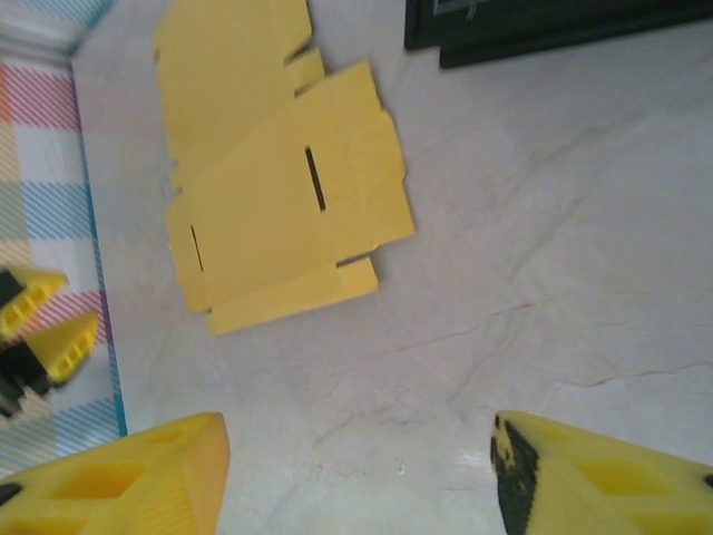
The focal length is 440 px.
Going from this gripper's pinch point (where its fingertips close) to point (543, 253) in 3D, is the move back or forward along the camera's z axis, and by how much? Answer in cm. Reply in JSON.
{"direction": "forward", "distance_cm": 15.0}

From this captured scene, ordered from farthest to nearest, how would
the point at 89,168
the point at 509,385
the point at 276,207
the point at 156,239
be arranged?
the point at 89,168 > the point at 156,239 > the point at 276,207 > the point at 509,385

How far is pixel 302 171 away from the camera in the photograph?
35.0 centimetres

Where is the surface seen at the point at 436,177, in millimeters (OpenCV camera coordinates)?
(54, -59, 281)

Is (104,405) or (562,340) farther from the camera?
(104,405)

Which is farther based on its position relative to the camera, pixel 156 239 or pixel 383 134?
pixel 156 239

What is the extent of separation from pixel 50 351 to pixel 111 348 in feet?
1.253

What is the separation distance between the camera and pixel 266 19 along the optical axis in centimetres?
36.7

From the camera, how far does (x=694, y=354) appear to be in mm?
202

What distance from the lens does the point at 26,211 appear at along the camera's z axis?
646 millimetres

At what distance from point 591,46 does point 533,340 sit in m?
0.157

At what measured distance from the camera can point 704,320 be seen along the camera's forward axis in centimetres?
19.9

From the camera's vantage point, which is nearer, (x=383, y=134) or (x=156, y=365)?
(x=383, y=134)

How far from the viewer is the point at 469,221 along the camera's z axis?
0.269m

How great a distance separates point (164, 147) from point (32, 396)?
43.0 centimetres

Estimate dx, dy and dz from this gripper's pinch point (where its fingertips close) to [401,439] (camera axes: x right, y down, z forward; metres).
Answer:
(0.035, 0.090, 0.226)

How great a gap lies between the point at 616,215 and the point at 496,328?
0.296 ft

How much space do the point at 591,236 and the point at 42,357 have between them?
0.415 meters

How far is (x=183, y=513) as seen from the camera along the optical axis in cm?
7.2

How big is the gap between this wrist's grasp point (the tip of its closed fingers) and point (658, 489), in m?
0.053

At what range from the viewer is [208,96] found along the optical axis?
43.4 cm

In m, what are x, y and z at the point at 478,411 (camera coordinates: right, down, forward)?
(0.081, 0.091, 0.277)

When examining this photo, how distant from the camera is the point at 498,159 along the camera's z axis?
0.253m

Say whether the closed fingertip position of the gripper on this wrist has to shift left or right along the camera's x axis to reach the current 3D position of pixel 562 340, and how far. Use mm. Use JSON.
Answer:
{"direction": "right", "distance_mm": 115}

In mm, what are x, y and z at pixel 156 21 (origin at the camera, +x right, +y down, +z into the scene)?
(-220, -280, 491)

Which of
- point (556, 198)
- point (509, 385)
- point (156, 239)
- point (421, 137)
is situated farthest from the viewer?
point (156, 239)

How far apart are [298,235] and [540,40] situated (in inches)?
8.58
